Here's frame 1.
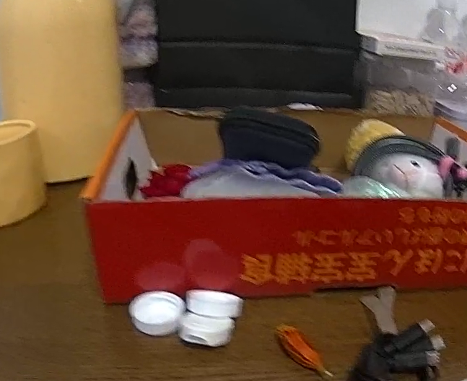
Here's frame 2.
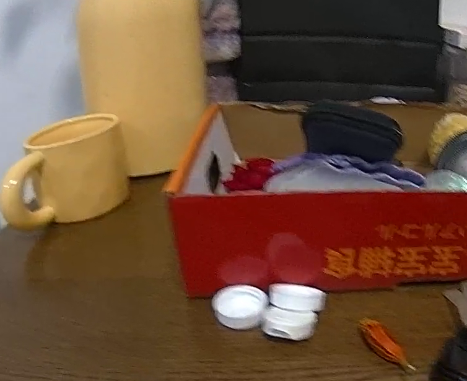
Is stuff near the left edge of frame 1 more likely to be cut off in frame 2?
No
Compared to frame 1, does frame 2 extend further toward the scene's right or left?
Left
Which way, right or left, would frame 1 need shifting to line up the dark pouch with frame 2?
Right
